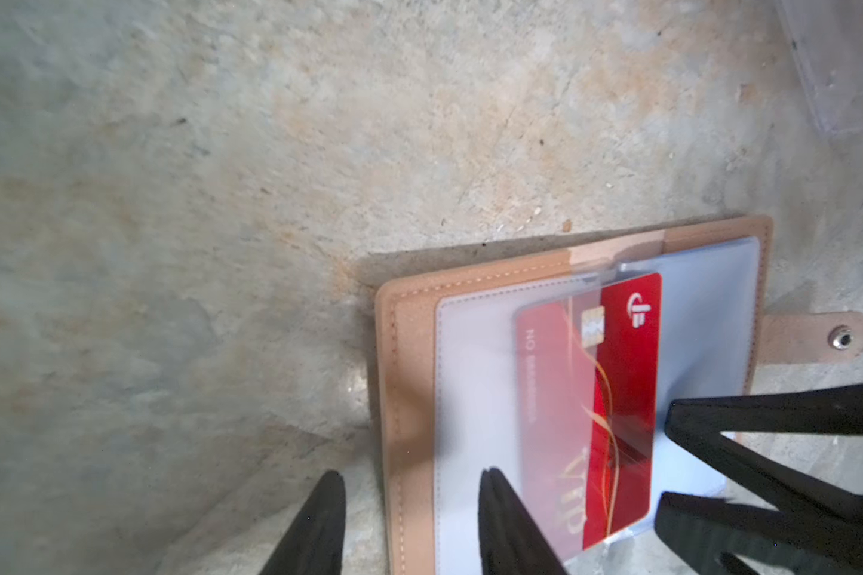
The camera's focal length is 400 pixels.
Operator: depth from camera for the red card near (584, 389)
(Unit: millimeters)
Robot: 122
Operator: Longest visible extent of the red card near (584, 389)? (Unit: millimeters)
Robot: 83
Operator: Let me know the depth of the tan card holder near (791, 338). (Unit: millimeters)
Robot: 173
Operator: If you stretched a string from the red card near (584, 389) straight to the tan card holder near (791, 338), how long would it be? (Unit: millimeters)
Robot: 124
